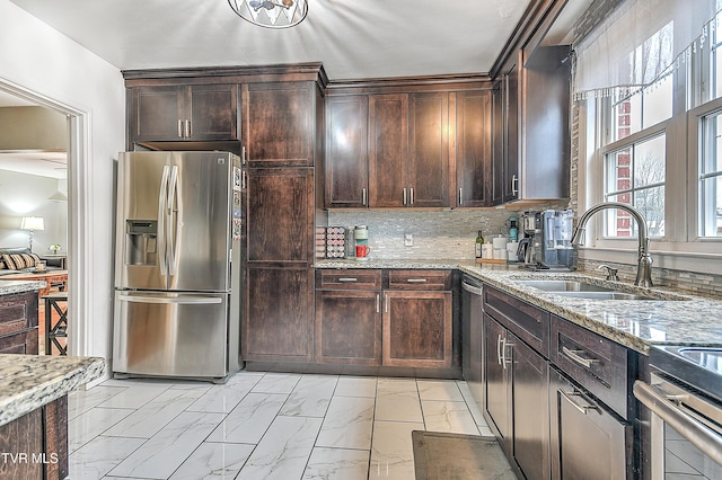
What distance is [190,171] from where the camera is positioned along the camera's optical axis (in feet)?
9.41

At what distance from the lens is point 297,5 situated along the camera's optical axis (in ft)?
6.23

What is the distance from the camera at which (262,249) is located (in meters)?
3.09

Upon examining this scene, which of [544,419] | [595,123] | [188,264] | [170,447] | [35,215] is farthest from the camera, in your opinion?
[35,215]

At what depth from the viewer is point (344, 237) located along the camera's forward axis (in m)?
3.55

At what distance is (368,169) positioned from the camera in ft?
10.8

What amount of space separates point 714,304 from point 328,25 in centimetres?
241

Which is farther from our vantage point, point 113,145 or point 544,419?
point 113,145

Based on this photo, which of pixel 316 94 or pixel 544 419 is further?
pixel 316 94

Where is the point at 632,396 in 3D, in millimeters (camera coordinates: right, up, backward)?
(652, -376, -913)

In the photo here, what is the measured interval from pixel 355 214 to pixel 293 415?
73.8 inches

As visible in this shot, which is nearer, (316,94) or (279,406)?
(279,406)

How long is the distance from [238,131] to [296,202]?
770 mm

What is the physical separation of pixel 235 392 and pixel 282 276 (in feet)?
3.00

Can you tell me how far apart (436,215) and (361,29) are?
173 centimetres

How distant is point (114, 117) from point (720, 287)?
3.93 metres

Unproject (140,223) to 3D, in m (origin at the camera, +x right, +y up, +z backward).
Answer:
(-1.69, 0.13, -2.92)

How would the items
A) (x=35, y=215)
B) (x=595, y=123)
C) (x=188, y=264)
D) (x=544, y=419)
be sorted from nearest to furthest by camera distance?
(x=544, y=419)
(x=595, y=123)
(x=188, y=264)
(x=35, y=215)

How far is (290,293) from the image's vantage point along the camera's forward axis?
3064 mm

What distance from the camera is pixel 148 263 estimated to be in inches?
116

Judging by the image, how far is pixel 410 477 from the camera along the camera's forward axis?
1.78 metres

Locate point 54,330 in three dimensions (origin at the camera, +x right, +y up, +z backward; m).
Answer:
(-2.65, -0.78, -3.28)

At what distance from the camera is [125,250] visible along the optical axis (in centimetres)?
293
